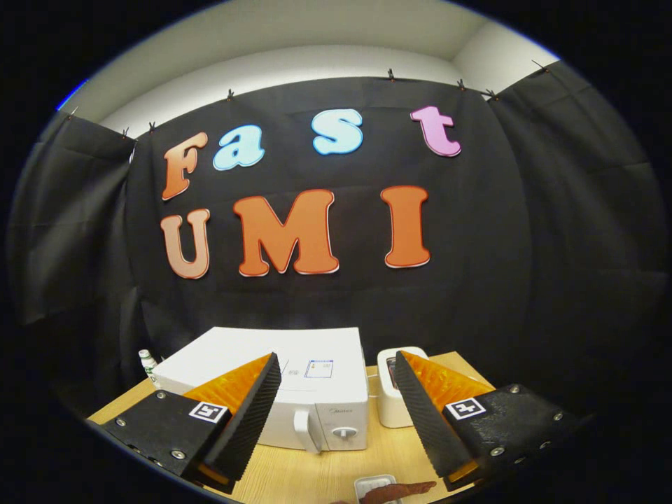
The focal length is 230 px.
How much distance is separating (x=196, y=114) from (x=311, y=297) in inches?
44.37

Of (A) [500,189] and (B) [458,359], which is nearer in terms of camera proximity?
(B) [458,359]

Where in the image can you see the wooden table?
[306, 472]

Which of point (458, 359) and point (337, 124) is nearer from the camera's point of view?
point (458, 359)

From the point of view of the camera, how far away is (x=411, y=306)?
735 mm

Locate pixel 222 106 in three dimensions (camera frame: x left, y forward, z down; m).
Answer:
(0.516, 0.748, -0.780)

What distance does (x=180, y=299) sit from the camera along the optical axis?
81.2cm

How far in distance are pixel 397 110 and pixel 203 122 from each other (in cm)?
84.8

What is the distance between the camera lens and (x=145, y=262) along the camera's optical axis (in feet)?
2.679

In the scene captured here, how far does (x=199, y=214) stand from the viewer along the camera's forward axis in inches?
30.39

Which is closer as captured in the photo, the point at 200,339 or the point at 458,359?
the point at 200,339

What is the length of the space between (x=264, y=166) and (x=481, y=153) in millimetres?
833

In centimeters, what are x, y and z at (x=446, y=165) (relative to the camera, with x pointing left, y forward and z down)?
(-39.5, 70.5, -36.1)

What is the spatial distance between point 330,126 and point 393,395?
3.018ft

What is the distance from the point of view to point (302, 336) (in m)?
0.452

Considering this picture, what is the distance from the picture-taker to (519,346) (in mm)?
702

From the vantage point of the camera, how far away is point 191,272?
799mm

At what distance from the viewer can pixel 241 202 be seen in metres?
0.751
